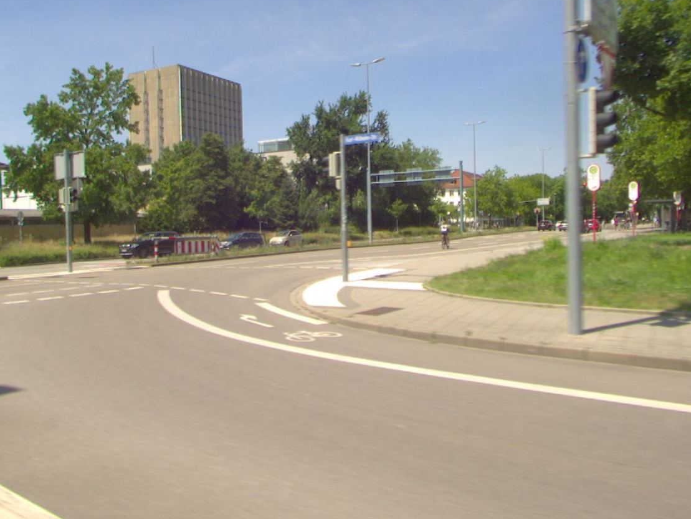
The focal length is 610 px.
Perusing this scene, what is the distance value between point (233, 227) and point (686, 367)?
62.3 m

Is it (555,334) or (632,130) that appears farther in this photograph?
(632,130)

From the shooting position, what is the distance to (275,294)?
44.8ft

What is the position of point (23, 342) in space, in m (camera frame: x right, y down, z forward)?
(-4.50, 1.12, 8.22)

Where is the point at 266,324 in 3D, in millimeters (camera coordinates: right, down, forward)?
(-1340, 1036, 10171)

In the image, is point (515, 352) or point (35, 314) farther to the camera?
point (35, 314)

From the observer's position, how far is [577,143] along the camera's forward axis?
27.7 ft

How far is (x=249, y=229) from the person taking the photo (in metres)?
76.2

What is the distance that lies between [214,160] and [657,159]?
134 feet

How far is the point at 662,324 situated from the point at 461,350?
10.7ft

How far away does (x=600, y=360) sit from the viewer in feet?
25.0

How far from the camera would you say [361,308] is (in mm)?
11442

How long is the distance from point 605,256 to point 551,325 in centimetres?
1148

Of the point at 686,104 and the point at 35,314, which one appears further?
the point at 686,104

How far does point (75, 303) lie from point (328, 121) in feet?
227

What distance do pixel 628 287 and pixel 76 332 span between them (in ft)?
32.7

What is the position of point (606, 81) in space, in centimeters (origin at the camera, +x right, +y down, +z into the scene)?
(361, -239, 883)

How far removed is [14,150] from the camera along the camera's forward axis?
4461cm

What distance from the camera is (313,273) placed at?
17.6 meters

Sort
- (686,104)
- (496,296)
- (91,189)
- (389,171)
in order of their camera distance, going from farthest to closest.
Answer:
(389,171) → (91,189) → (686,104) → (496,296)

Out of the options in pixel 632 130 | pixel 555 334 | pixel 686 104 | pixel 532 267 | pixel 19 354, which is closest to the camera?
pixel 19 354

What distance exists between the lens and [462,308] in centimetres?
1103

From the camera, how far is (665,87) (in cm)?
2167
